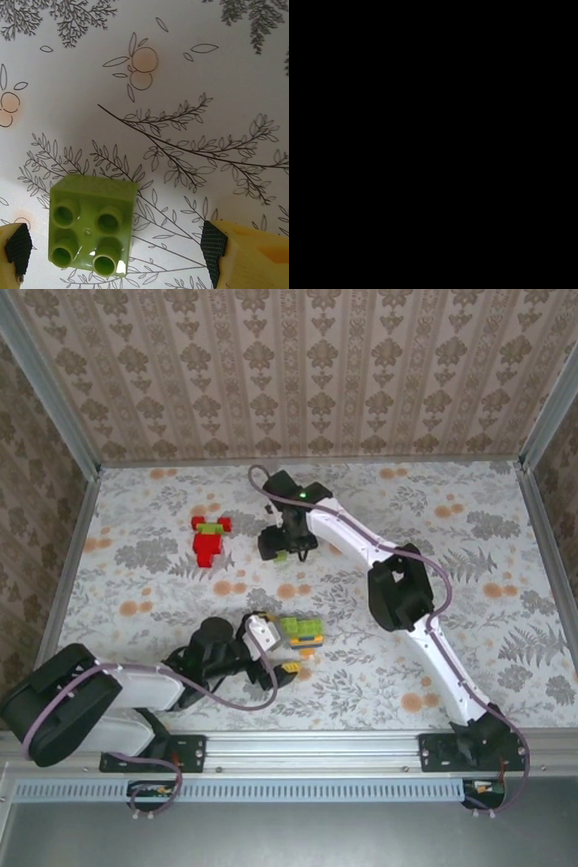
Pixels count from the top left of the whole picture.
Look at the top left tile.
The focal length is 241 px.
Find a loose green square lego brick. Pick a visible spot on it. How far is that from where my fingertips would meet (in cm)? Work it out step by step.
Where the fingertips would meet: pixel (116, 232), depth ≈ 9.3 cm
Loose green square lego brick: pixel (94, 224), depth ≈ 8.6 cm
Ahead = object depth − fingertip depth = 8.6 − 9.3 = -0.7 cm
Right of the fingertips ≈ -0.8 cm
Down from the fingertips ≈ -0.6 cm
Straight-line distance = √(ahead² + right² + down²) = √((-0.7)² + (-0.8)² + (-0.6)²) = 1.2 cm
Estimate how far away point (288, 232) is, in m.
0.09
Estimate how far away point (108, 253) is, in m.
0.08
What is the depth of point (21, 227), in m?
0.09
